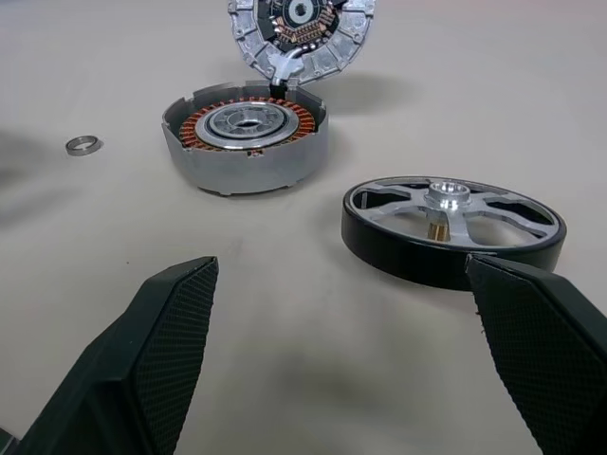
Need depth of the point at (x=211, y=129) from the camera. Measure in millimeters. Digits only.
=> 208
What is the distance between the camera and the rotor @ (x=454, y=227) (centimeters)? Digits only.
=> 14.1
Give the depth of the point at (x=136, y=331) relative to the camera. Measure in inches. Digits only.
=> 2.4
